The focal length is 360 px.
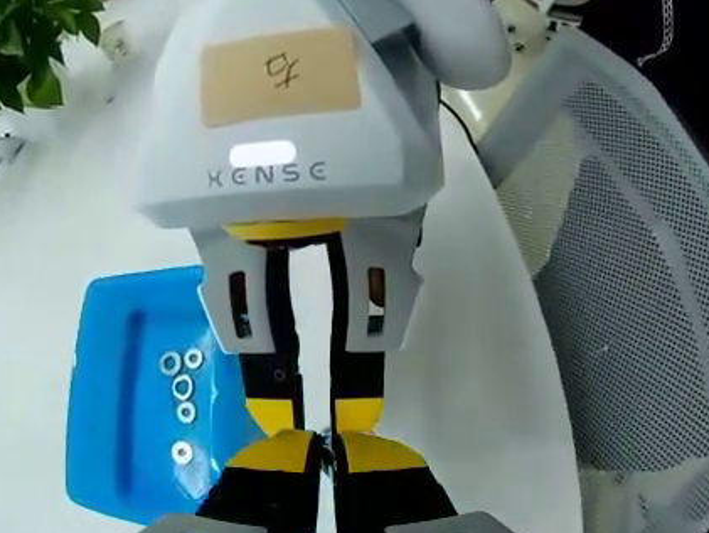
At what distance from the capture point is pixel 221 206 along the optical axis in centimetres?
5.4

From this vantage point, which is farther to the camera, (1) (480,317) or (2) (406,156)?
(1) (480,317)

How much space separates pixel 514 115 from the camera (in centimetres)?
28.2

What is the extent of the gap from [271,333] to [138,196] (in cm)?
9.1

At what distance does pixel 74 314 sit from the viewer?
0.258 metres

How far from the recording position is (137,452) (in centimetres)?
20.0

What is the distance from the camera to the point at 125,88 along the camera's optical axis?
447 millimetres

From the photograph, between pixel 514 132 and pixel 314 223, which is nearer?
pixel 314 223

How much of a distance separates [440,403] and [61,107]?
0.780 meters

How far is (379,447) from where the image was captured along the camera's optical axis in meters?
0.097

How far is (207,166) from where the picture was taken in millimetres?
50

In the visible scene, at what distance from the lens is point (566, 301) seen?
1.047 feet

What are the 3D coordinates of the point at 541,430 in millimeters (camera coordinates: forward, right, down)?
(206, 134, 114)

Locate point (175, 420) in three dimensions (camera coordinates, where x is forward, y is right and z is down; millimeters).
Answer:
(214, -126, 111)

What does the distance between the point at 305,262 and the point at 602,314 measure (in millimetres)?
268

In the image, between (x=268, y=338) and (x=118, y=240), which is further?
(x=118, y=240)

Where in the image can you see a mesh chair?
(671, 304)

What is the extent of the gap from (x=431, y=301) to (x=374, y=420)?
0.130 meters
